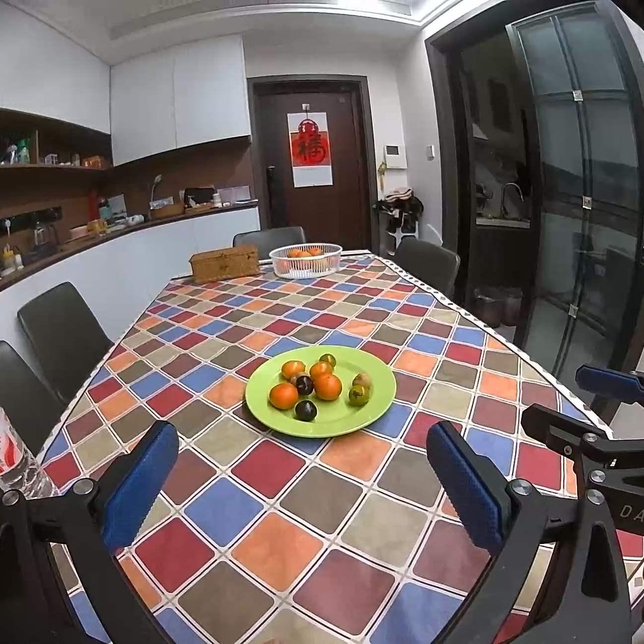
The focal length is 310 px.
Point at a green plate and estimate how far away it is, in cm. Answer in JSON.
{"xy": [337, 416], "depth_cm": 39.7}
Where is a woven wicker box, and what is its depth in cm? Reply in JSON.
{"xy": [227, 262], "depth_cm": 106.9}
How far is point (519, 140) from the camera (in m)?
2.00
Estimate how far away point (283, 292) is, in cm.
89.4
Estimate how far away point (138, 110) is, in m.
1.46
